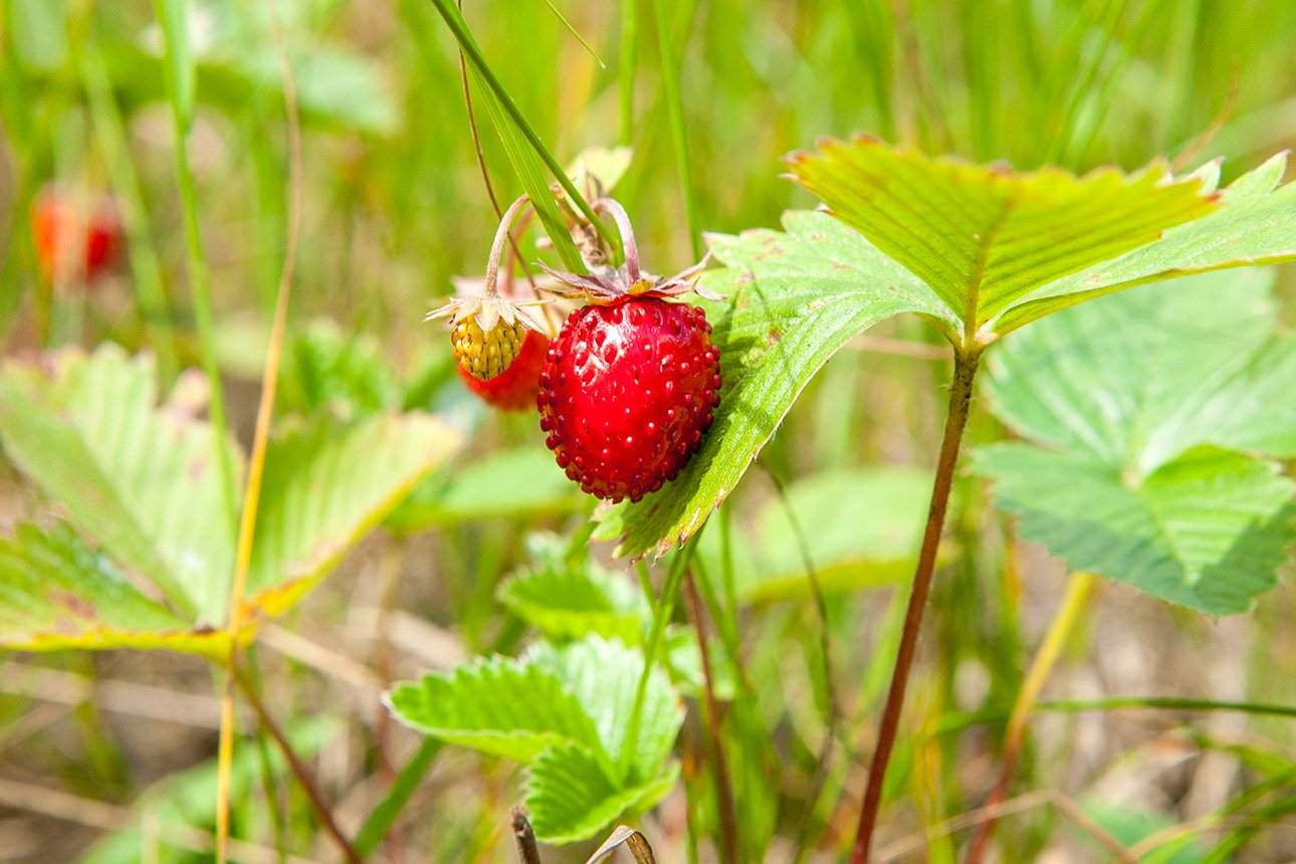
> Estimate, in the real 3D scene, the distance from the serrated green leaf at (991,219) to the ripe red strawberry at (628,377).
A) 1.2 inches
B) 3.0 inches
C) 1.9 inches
A
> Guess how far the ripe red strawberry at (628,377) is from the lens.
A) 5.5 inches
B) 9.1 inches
A
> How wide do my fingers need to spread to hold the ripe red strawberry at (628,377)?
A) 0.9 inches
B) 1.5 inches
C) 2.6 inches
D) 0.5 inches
D
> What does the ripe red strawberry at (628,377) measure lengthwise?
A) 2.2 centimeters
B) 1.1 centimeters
A
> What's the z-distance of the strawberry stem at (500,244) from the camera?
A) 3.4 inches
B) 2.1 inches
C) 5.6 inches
C
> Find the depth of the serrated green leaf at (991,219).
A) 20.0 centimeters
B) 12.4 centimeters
B
